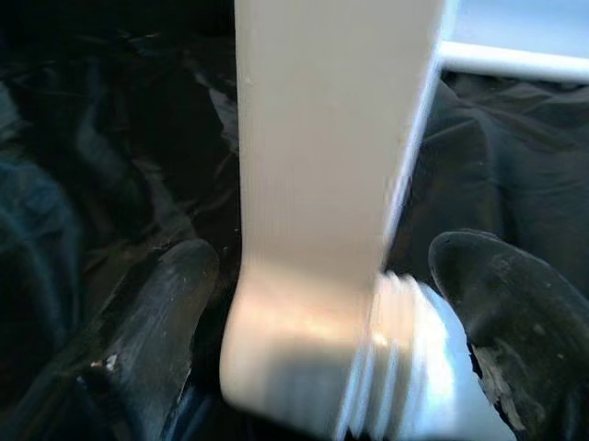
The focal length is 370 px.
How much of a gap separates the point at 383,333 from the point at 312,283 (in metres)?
0.021

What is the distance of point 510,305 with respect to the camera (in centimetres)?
7.2

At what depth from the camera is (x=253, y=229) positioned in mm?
91

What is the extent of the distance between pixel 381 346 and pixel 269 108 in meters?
0.059

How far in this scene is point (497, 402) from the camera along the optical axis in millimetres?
77

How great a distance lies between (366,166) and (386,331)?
4.1cm

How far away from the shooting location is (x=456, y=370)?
0.085 m

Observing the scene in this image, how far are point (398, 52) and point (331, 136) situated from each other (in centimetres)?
1.9

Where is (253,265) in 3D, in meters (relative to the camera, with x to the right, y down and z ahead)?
(-0.011, 0.013, 0.097)

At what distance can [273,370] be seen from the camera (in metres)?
0.090

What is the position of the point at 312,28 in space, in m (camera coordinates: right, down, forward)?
(0.003, -0.033, 0.066)

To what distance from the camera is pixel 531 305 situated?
6.6 centimetres

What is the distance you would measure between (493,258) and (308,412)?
5.6 cm

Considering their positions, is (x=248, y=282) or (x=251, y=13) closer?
(x=251, y=13)

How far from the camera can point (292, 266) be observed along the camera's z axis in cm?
9.3

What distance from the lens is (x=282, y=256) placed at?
9.2cm

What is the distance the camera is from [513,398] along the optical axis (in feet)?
0.232

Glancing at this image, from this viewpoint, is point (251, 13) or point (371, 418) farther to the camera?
point (371, 418)

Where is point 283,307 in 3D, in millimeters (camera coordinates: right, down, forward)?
(-3, 23, 94)

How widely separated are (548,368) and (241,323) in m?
0.064

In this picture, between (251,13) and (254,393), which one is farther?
(254,393)
